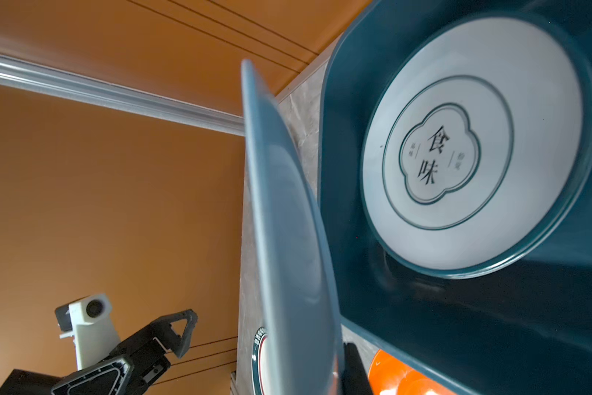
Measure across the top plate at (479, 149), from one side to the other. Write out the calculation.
Actual size ≈ 16.2 cm
Edges: (388, 86), (571, 205)
Size in the image = √((571 − 388)² + (205 − 86)²) = 218 px
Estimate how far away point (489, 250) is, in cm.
15.3
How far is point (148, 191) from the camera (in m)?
0.648
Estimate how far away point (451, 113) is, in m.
0.186
